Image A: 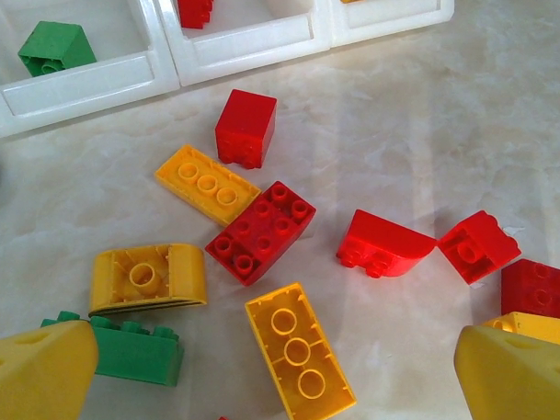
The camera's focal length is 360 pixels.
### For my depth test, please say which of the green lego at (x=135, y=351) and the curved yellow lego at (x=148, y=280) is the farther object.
the curved yellow lego

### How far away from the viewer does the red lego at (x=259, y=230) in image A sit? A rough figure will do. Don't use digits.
twenty-one centimetres

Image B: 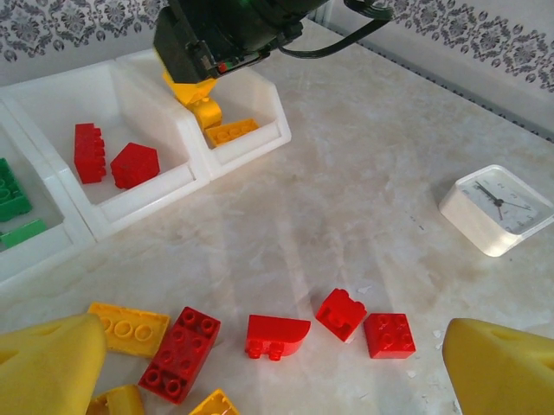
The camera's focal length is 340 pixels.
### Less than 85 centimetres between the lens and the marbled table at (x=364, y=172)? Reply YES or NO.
YES

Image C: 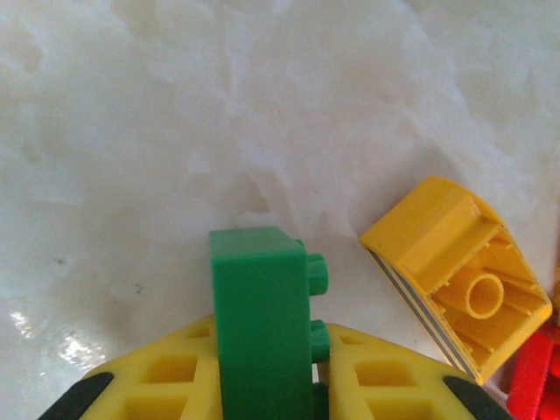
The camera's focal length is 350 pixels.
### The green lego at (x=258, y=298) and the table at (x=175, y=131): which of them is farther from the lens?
the table

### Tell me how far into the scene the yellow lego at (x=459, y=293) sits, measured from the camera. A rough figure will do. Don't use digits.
ten centimetres

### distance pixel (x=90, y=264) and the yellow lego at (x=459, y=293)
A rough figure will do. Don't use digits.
ten centimetres

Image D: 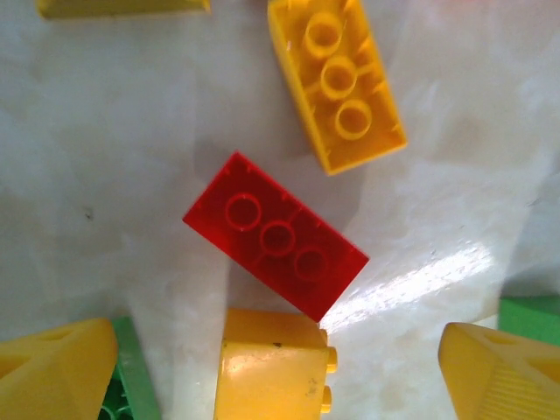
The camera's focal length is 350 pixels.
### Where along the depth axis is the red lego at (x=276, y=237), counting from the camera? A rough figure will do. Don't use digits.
thirteen centimetres

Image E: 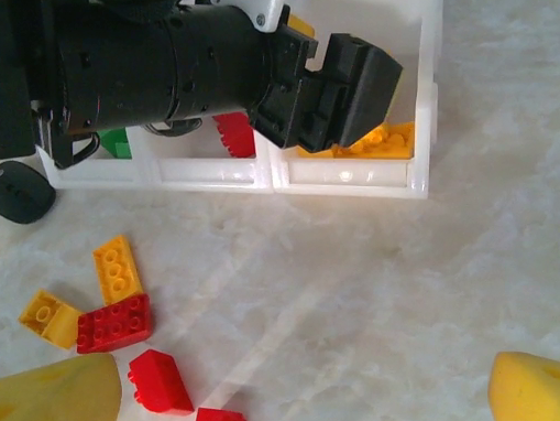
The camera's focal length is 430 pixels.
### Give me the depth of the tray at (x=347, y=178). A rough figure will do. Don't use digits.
thirty-three centimetres

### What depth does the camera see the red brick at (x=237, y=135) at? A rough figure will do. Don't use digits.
thirty-nine centimetres

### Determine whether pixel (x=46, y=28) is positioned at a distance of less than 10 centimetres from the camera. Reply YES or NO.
NO

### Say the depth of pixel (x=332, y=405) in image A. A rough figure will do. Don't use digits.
seventeen centimetres

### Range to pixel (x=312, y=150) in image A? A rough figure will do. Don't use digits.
twenty-seven centimetres

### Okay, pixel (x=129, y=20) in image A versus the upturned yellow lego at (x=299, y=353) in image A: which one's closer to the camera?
the upturned yellow lego at (x=299, y=353) in image A

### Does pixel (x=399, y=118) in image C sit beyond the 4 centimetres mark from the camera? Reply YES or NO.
YES

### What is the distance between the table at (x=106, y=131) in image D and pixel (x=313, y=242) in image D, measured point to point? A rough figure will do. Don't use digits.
nine centimetres

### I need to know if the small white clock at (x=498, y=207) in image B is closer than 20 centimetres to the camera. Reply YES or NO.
NO

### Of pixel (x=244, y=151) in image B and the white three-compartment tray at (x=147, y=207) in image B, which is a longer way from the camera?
pixel (x=244, y=151) in image B

